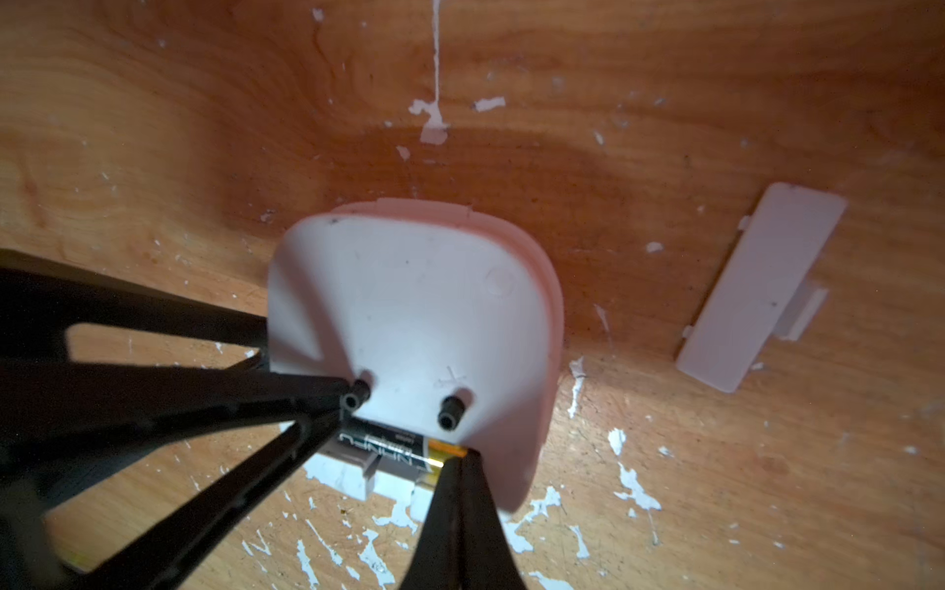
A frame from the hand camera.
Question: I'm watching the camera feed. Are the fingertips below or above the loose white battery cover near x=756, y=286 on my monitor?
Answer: In the picture, the fingertips are below the loose white battery cover near x=756, y=286.

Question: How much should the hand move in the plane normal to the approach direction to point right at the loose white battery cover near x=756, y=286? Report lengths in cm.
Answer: The alignment correction needed for the loose white battery cover near x=756, y=286 in the gripper's own frame is 9 cm to the right and 4 cm up.

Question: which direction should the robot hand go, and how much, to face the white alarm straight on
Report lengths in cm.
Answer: Relative to where the gripper currently aims, the white alarm lies 1 cm to the left and 4 cm up.

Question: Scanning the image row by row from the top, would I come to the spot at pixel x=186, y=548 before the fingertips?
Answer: No.

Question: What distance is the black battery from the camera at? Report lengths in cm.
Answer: From where the picture was taken, the black battery is about 11 cm away.

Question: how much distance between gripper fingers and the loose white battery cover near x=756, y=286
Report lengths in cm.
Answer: The gap between the jaw tips and the loose white battery cover is about 10 cm.

